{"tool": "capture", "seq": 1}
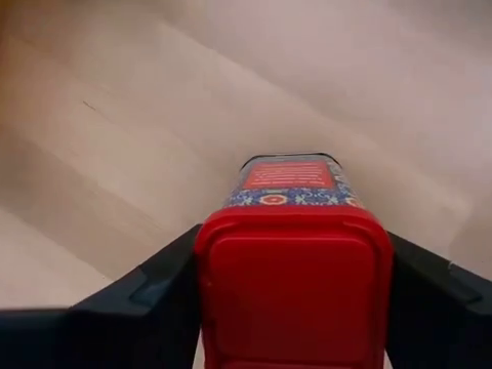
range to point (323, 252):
7.6 cm
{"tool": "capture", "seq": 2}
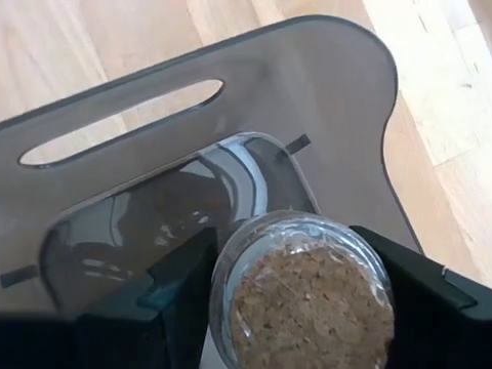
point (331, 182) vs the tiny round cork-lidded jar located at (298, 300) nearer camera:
the tiny round cork-lidded jar located at (298, 300)
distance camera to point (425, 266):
7.2 cm
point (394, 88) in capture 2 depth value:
18.1 cm
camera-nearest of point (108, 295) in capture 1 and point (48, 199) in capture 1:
point (108, 295) in capture 1
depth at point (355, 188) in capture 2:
17.0 cm
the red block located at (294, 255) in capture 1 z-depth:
7.7 cm
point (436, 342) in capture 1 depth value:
6.6 cm
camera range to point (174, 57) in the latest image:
16.0 cm
